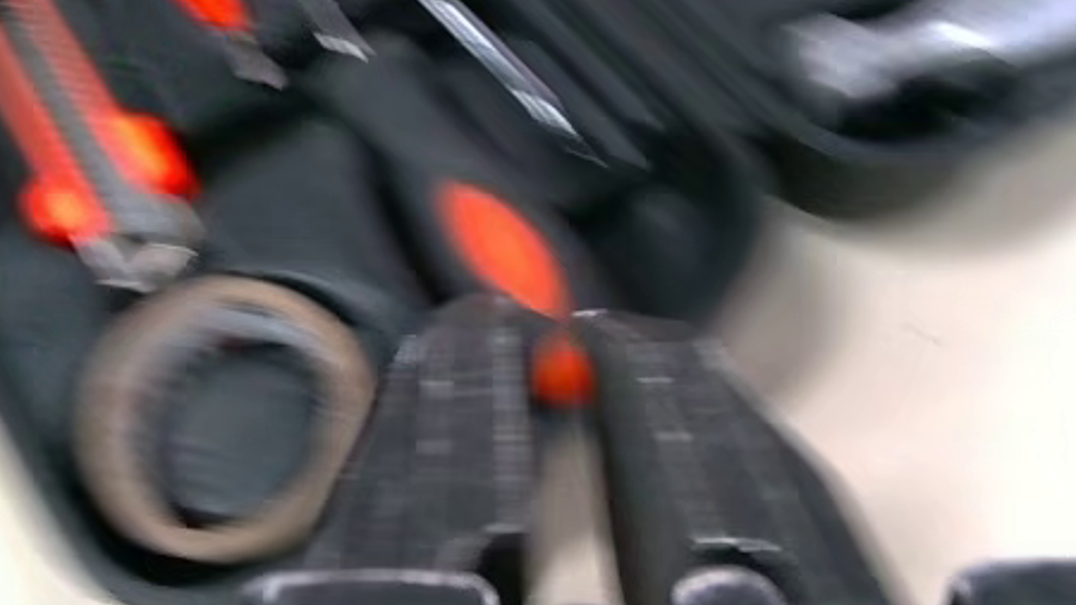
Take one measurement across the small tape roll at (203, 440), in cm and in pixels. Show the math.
Real size ≈ 5.2 cm
Opposite edges: (153, 548), (277, 285)
Size in the image = √((277 - 153)² + (548 - 285)²) = 291 px
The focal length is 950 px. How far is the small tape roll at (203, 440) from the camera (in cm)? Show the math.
Distance = focal length · real size / size in the image = 950 · 5.2 / 291 = 17.0 cm
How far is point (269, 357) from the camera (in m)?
0.177
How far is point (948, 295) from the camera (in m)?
0.174
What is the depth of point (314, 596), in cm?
6.0
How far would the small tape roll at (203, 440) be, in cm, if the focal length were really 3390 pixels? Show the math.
Distance = focal length · real size / size in the image = 3390 · 5.2 / 291 = 60.6 cm
